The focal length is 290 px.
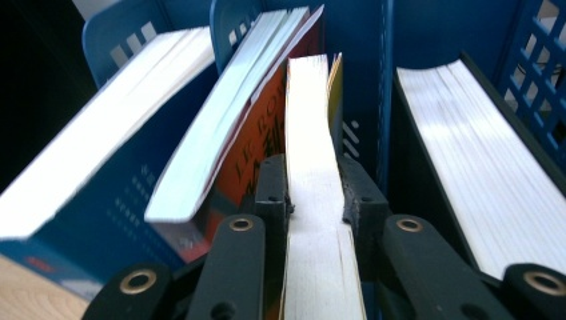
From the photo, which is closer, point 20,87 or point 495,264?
point 495,264

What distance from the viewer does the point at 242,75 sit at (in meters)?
0.137

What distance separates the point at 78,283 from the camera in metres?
0.119

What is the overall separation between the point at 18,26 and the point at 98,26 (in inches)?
55.84

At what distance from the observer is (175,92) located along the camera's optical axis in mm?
142

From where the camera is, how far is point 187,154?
102 millimetres

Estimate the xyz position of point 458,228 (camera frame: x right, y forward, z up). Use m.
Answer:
(0.060, 0.099, -0.024)

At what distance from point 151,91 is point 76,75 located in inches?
58.26

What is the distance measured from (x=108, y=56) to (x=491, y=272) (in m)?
0.216

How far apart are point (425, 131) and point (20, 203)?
0.548 feet

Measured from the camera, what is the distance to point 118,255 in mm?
121

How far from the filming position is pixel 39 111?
4.465ft

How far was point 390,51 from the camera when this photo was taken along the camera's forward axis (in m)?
0.123

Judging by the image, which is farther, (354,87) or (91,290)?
(354,87)

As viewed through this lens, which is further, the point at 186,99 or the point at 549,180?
the point at 186,99

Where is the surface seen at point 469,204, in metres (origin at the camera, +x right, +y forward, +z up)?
(0.068, 0.104, -0.016)

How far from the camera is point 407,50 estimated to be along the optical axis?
0.675 ft

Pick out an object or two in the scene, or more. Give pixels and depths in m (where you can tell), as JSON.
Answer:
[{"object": "thick white-paged book", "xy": [479, 166], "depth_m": 0.116}, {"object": "blue book", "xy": [99, 194], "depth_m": 0.111}, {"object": "orange book", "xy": [250, 151], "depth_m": 0.103}, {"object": "yellow book", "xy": [314, 200]}]
